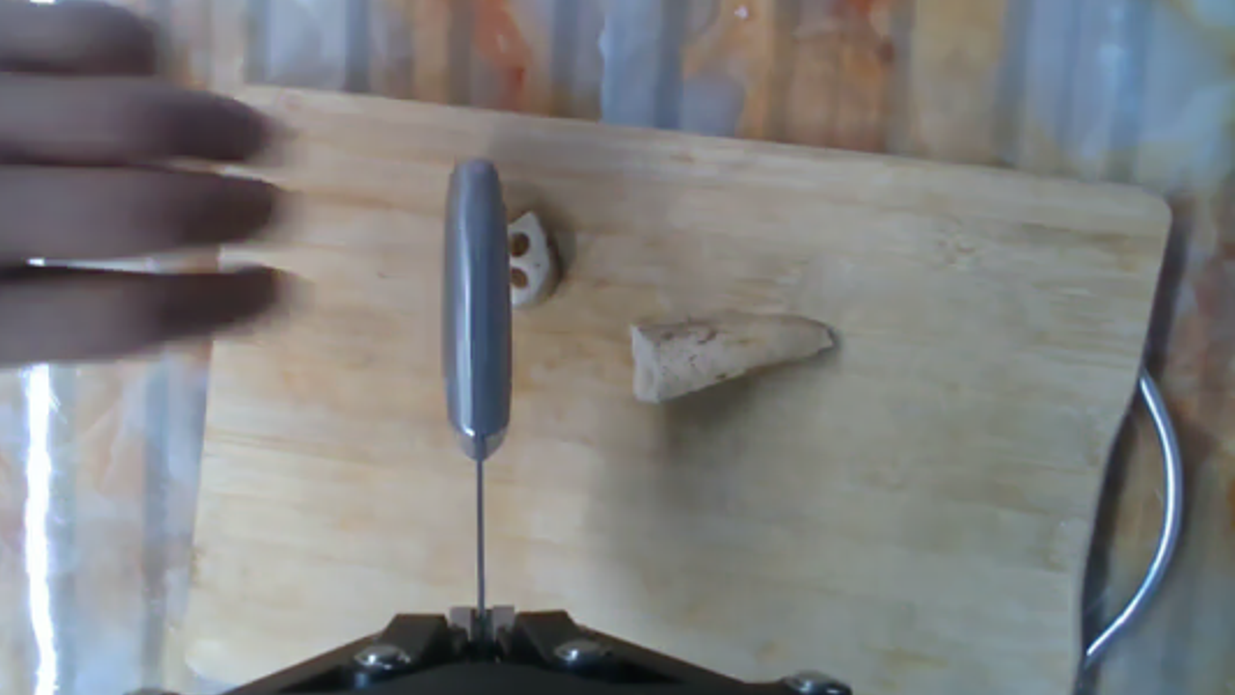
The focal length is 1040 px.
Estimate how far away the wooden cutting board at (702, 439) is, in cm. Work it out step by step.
Real size ≈ 32.9 cm
Edges: (212, 381), (1098, 487)
Apparent size = √((1098 − 212)² + (487 − 381)²) = 892 px
Distance = focal length × real size ÷ apparent size = 1040 × 32.9 ÷ 892 = 38.4 cm
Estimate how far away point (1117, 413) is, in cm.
37.0
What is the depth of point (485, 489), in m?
0.401
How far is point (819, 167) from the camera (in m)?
0.372
